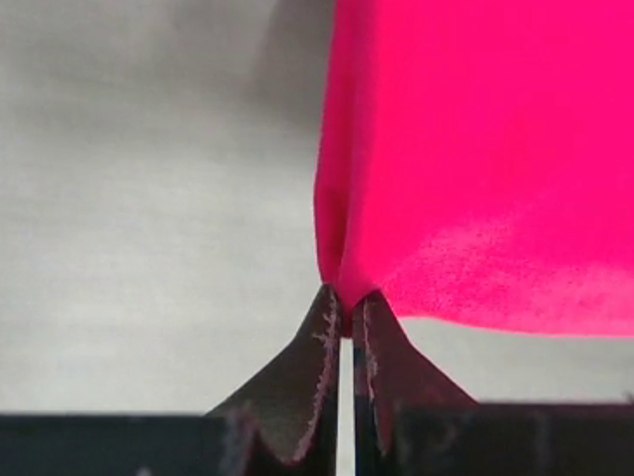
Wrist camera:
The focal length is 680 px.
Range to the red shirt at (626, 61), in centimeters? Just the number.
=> 19
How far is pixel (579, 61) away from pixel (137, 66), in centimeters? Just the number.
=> 12
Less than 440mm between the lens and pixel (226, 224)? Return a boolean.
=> True
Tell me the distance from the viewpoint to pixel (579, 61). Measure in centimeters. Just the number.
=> 19
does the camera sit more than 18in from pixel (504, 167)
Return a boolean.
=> False
